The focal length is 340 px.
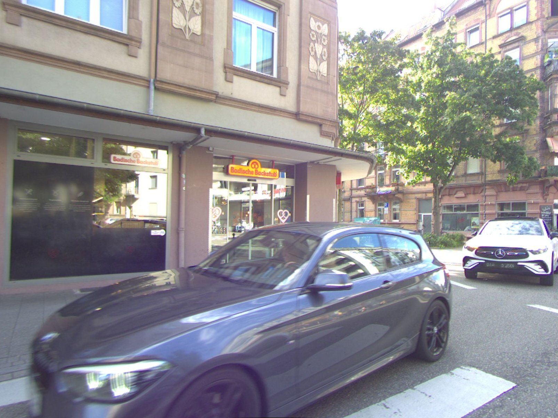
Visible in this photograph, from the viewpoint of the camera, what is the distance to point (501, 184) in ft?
86.0

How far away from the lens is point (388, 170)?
3515cm

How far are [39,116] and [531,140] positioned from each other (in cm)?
2919

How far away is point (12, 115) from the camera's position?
5.93 metres

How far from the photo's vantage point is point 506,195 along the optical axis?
25.9 m

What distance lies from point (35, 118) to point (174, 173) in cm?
267

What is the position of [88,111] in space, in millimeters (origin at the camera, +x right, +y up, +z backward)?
(-3243, 1588, -5828)

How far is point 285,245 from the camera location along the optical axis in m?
3.47

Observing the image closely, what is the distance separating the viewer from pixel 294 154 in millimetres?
9114

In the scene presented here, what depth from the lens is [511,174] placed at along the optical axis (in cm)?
2264

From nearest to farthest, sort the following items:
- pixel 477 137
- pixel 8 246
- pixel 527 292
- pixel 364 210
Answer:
pixel 8 246, pixel 527 292, pixel 477 137, pixel 364 210

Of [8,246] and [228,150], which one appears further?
[228,150]

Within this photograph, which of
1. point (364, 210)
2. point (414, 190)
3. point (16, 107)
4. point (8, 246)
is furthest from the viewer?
point (364, 210)

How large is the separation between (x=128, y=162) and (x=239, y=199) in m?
12.1

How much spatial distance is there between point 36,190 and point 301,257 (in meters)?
5.29

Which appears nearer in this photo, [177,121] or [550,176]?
[177,121]

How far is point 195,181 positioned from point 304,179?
3259 mm

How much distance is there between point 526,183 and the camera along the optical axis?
81.6 feet

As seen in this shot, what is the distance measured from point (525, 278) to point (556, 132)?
21.5 meters

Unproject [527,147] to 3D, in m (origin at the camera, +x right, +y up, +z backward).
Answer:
(17.81, 4.24, -24.89)

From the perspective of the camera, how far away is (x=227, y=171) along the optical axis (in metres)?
9.00

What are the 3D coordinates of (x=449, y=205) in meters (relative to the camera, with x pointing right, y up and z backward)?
(15.69, 0.30, -31.84)

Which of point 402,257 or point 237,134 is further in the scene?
point 237,134
